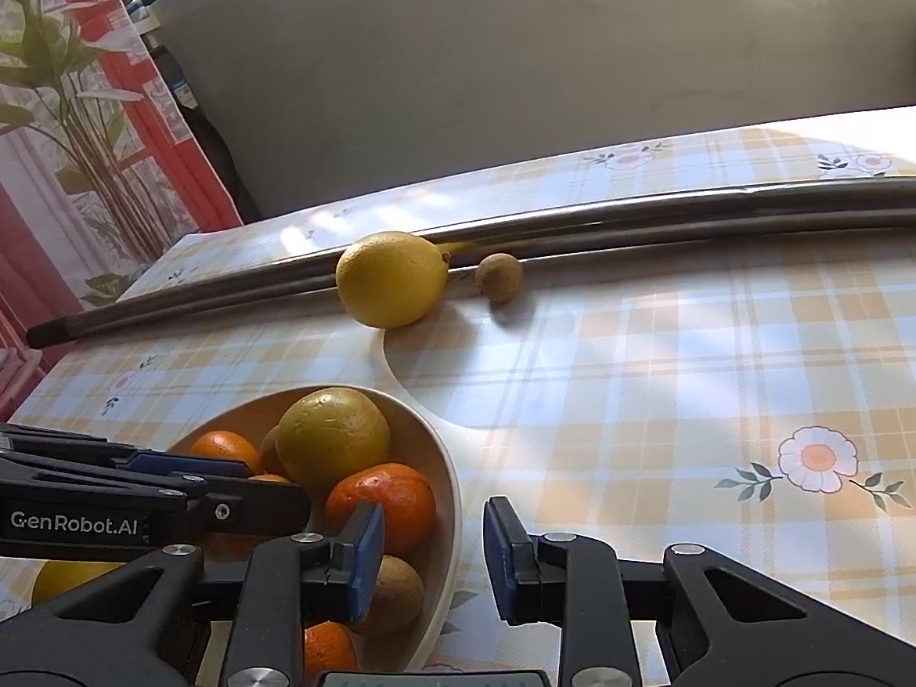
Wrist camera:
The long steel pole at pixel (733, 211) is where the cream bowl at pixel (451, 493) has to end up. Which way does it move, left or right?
right
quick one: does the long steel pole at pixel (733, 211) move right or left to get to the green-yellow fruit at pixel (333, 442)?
left
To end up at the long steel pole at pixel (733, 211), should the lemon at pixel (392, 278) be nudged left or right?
right
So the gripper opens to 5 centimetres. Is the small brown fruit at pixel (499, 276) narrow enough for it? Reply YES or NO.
YES
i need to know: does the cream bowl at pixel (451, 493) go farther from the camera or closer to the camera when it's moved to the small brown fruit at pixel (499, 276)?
farther
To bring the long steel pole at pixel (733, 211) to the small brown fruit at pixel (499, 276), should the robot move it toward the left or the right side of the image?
left
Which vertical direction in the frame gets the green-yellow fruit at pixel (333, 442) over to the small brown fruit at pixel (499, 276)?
up
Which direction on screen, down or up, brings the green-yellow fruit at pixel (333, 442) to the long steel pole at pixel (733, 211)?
up
